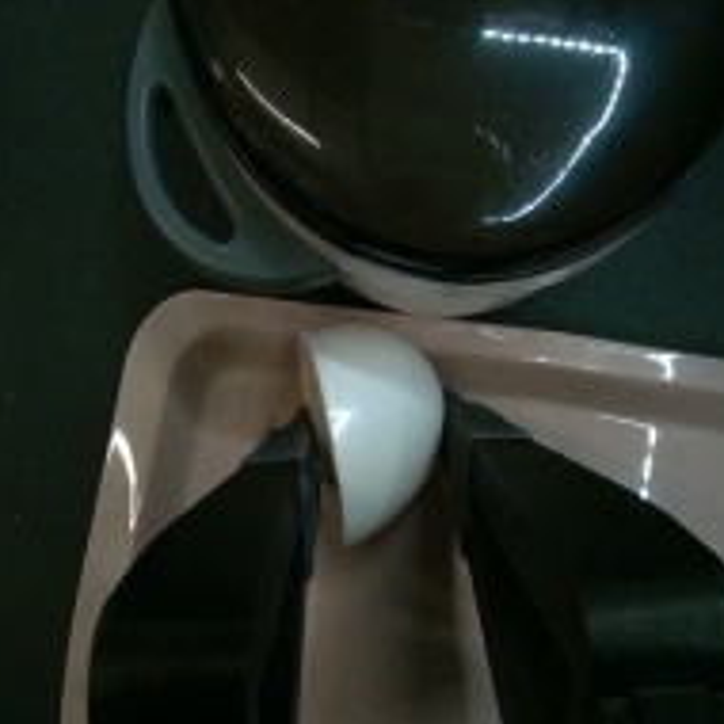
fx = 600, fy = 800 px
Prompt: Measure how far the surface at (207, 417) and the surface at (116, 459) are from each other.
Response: Somewhere around 2.4 centimeters.

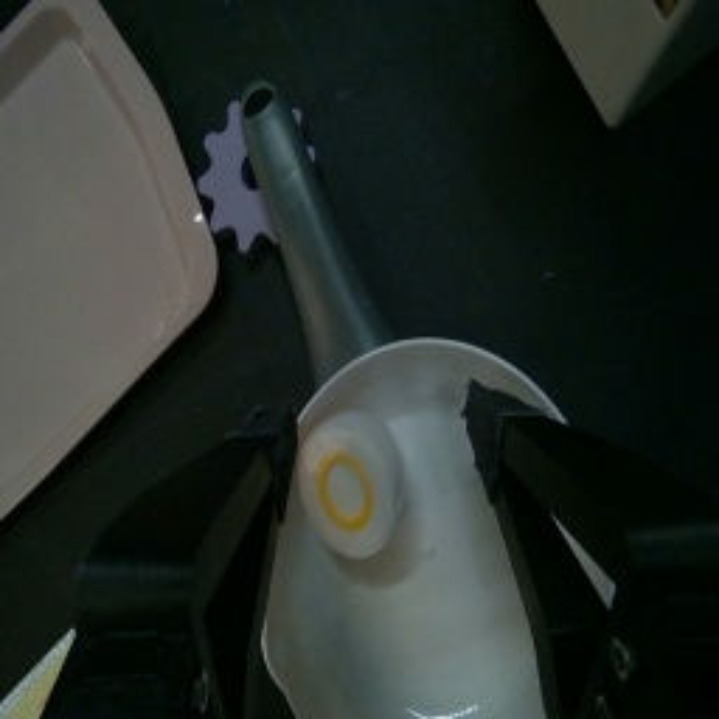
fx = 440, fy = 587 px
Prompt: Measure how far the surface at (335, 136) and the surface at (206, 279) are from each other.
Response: Somewhere around 7.6 centimeters.

